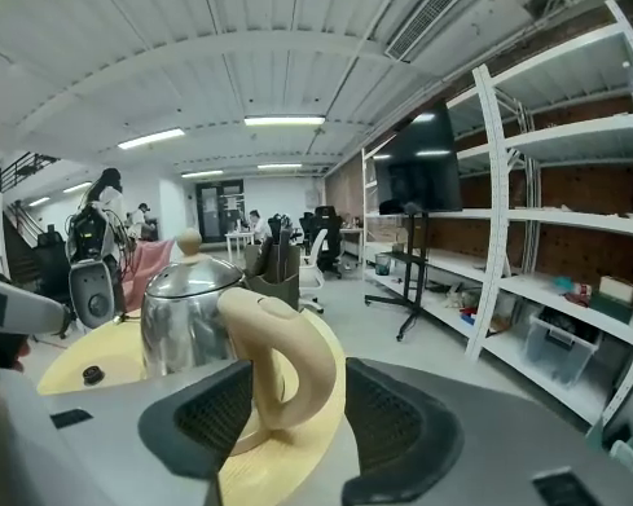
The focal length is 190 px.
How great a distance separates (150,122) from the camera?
2296mm

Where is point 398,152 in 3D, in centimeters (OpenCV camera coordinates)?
(74.8, -91.2, 162.5)

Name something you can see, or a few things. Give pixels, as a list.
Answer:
- handle (278,361)

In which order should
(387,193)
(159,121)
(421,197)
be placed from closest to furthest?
(421,197), (387,193), (159,121)

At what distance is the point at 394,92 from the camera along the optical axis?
2.47 metres

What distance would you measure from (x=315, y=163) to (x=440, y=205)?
4.60 meters

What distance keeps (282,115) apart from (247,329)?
10.583ft

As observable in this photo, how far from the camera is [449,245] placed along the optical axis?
208.4 cm

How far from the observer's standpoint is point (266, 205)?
5.03 metres

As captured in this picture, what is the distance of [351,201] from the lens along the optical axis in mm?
4781

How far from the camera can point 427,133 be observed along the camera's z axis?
118.1cm

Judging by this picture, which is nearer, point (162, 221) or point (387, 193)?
point (387, 193)

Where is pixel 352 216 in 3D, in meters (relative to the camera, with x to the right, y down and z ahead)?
(0.870, -0.867, 4.631)

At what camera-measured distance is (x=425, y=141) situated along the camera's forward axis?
1.24m

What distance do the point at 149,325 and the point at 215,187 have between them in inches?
215.52

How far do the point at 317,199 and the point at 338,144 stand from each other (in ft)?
5.18

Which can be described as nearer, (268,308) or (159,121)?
(268,308)

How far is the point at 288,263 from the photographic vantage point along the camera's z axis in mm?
415
